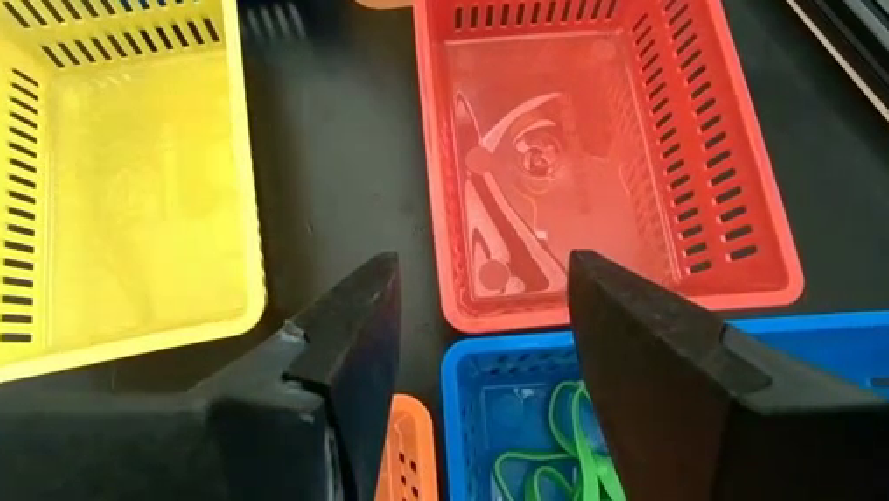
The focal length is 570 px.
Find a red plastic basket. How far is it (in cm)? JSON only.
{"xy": [594, 142], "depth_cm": 25.1}
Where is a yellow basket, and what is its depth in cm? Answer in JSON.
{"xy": [81, 247], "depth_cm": 23.3}
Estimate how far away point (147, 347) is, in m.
0.169
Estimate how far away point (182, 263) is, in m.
0.231
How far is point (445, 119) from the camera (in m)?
0.243
